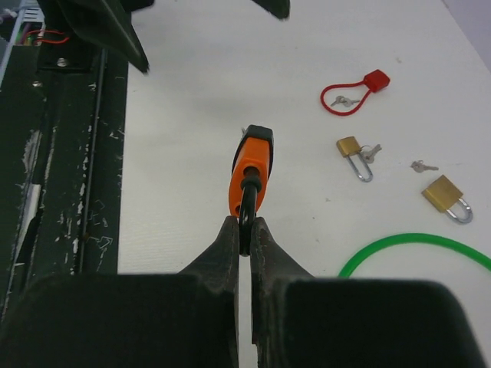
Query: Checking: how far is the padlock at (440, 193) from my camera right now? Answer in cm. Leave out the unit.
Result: 42.4
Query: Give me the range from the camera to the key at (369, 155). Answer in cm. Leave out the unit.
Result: 45.0
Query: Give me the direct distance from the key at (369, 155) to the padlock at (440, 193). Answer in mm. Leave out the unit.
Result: 112
